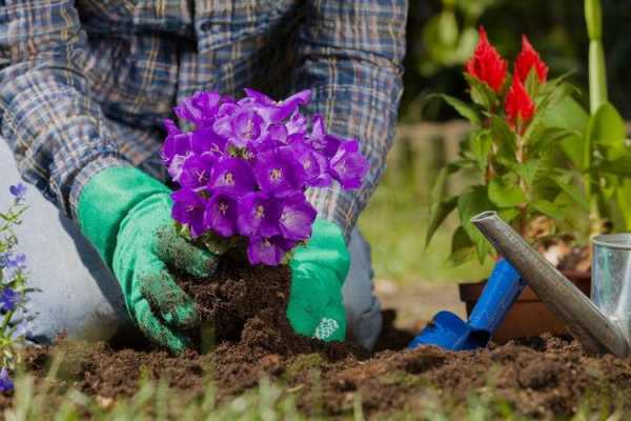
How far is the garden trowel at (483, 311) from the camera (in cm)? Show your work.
Edges: (409, 348), (509, 262)
Physical size ≈ 12.9 cm
Size in the image = √((509 − 409)² + (348 − 262)²) = 132 px
Focal length ≈ 3440 px
Depth = focal length × physical size / size in the image = 3440 × 12.9 / 132 = 336.2 cm
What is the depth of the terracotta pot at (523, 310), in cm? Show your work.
Edges: (459, 299), (590, 286)
Physical size ≈ 13.5 cm
Size in the image = √((590 − 459)² + (299 − 286)²) = 132 px
Depth = focal length × physical size / size in the image = 3440 × 13.5 / 132 = 351.8 cm
